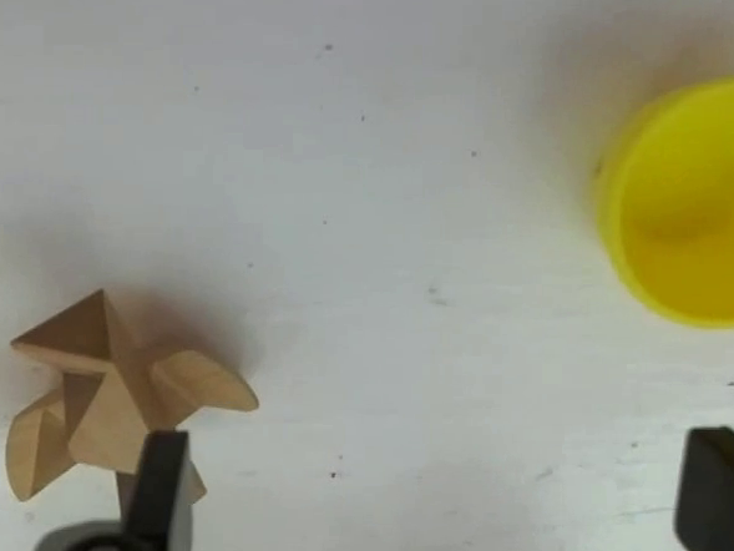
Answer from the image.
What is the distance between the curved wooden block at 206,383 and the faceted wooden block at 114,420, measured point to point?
Roughly 26 millimeters
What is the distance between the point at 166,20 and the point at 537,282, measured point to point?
Roughly 120 millimeters
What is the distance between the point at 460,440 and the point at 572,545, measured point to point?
Roughly 49 millimeters
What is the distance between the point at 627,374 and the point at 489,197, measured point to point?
Roughly 65 millimeters
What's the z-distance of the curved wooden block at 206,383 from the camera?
Roughly 236 millimeters
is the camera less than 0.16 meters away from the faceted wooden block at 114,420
No
